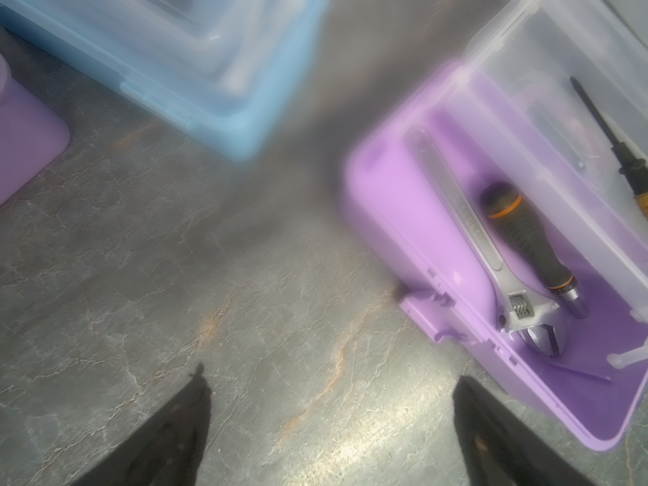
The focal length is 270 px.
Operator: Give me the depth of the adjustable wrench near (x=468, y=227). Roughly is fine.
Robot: Approximately 27 centimeters
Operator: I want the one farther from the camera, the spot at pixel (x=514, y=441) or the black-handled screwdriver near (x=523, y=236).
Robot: The black-handled screwdriver near (x=523, y=236)
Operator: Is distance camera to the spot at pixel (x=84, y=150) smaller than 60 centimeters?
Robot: Yes
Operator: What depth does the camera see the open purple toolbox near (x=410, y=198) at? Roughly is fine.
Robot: Approximately 27 centimeters
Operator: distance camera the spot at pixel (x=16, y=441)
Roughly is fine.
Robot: Approximately 20 centimeters
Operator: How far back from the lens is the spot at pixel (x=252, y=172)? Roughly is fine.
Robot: Approximately 25 centimeters
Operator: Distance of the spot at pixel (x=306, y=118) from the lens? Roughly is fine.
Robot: Approximately 27 centimeters
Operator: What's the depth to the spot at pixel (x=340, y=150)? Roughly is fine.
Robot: Approximately 27 centimeters
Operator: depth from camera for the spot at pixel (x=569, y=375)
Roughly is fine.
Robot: Approximately 24 centimeters
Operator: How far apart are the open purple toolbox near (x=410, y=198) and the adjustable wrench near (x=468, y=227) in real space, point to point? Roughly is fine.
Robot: Approximately 6 centimeters
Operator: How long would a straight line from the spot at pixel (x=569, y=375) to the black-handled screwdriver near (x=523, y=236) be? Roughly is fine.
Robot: Approximately 12 centimeters
